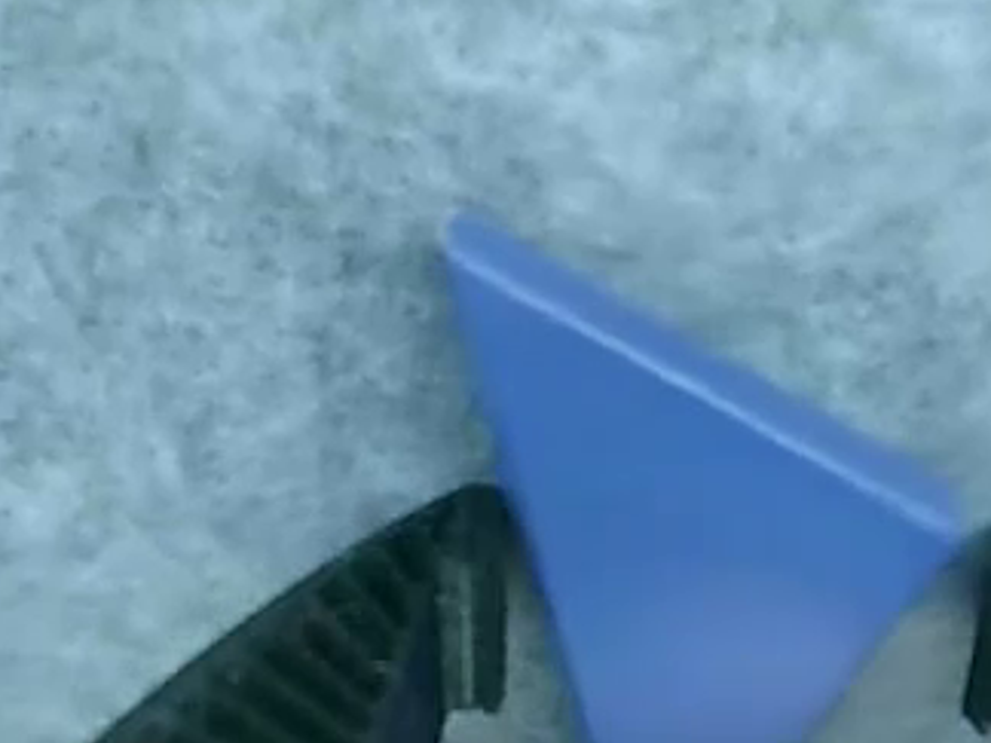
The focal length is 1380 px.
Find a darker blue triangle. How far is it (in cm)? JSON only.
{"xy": [692, 533], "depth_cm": 10.4}
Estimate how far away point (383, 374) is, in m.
0.113
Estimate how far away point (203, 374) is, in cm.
11.4
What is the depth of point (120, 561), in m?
0.121
